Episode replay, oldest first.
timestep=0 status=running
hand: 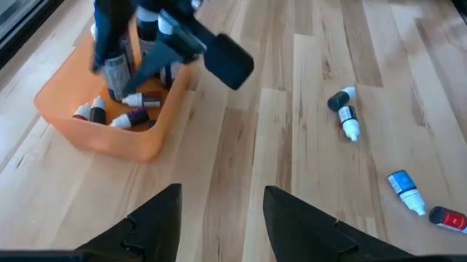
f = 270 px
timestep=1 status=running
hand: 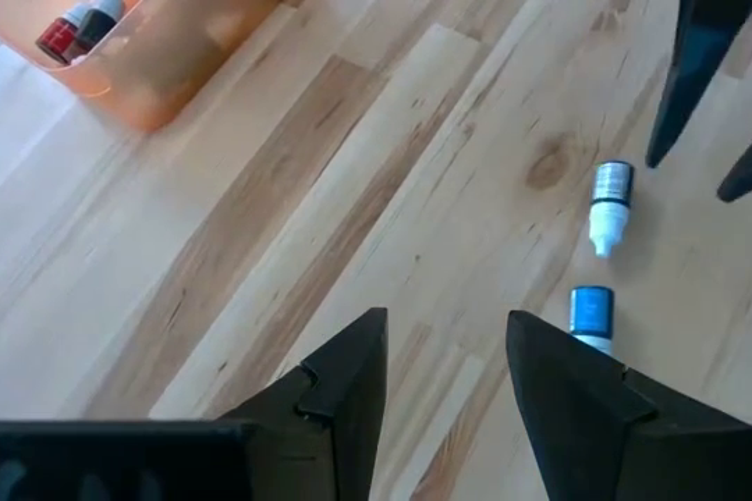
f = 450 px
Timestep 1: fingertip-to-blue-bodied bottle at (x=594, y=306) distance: 12.3 centimeters
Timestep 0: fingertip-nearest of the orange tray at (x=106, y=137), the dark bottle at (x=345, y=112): the orange tray
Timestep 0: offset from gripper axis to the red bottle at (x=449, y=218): right: 23.6 centimeters, then down: 9.8 centimeters
